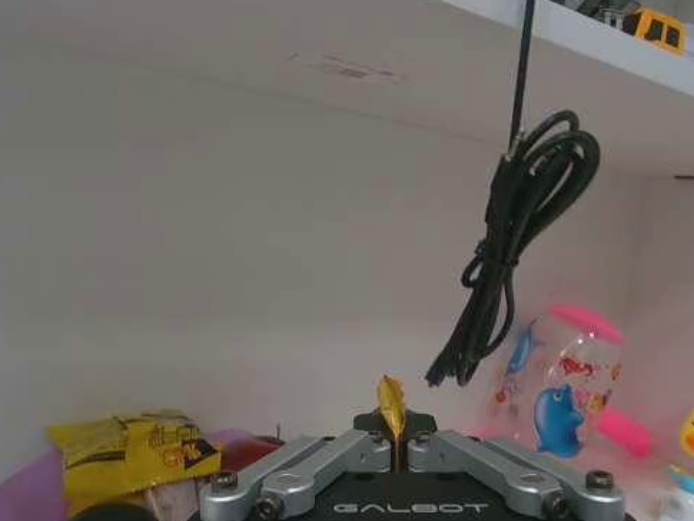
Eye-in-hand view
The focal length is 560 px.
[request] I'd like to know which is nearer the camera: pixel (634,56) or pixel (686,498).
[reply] pixel (634,56)
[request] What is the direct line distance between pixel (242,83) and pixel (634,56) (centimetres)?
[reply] 26.6cm
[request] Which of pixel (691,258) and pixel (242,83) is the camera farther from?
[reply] pixel (691,258)
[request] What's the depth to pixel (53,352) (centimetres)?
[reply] 40.1cm
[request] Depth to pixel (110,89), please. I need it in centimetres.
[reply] 40.0cm
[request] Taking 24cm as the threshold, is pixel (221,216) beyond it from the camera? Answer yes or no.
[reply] yes
